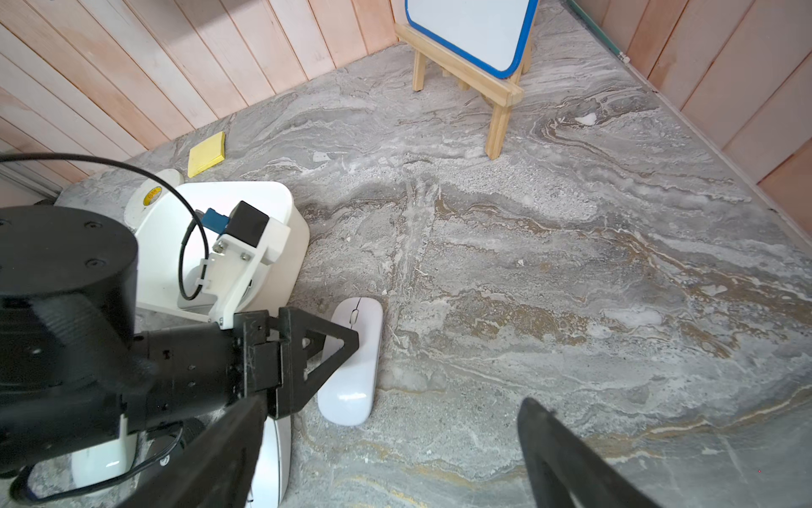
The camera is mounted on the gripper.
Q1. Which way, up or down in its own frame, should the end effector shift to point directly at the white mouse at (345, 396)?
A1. Move down.

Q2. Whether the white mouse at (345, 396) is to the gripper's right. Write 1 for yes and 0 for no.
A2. 0

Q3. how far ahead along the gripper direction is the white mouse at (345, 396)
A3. 0.125 m or so.

